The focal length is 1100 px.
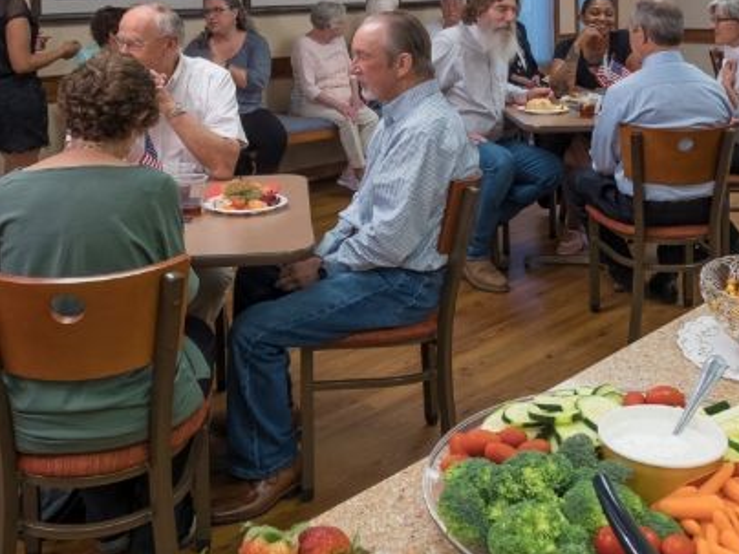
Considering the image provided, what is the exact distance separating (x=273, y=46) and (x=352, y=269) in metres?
4.69

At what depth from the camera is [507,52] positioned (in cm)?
524

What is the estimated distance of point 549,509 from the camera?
95 centimetres

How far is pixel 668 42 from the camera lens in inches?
170

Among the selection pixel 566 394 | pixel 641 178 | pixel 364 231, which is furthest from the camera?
pixel 641 178

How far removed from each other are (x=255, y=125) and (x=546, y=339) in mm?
2880

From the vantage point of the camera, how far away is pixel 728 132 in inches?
147

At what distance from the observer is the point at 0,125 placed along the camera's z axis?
551cm

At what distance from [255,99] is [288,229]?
163 inches

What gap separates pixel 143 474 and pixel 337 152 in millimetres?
5651

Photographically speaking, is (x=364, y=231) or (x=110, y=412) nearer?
(x=110, y=412)

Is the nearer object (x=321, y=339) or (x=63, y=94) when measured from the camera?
(x=63, y=94)

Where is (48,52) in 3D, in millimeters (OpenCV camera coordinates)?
(-1626, -1144, 5604)

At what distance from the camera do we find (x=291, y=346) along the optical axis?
2821 mm

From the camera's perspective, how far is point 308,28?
7402mm

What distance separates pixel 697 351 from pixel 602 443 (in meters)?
0.52

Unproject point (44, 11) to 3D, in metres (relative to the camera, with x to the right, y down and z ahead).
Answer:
(-1.75, -1.44, 5.96)

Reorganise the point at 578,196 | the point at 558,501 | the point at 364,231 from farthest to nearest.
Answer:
the point at 578,196
the point at 364,231
the point at 558,501

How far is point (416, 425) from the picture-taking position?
3.45 metres

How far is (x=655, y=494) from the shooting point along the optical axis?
1.06 meters

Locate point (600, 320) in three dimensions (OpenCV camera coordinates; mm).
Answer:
(952, 180, 4475)

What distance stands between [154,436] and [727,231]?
2961mm

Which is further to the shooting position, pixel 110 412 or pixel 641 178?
pixel 641 178
